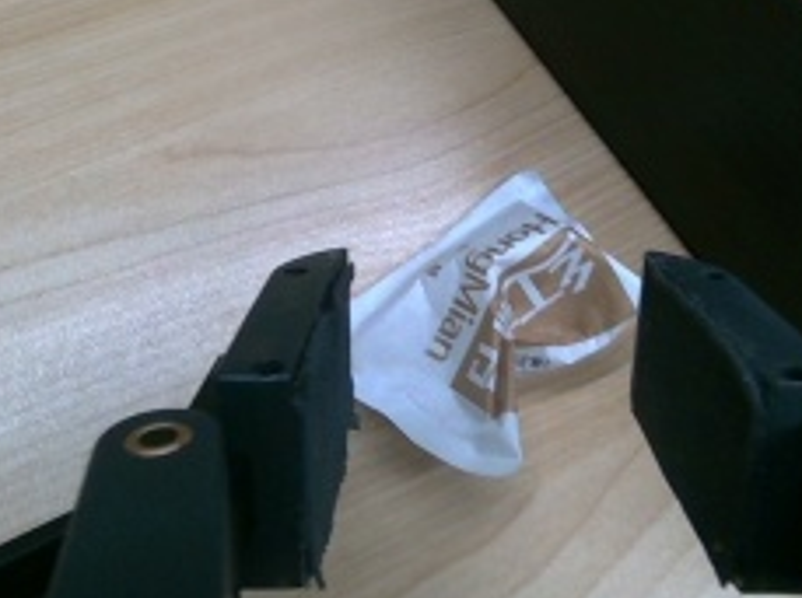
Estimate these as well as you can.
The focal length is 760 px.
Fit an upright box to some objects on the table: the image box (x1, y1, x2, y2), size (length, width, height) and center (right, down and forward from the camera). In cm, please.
1. white brown tea packet: [350, 171, 637, 476], [5.9, 4.1, 1.8], [1.9, 0.3, 14.8] cm

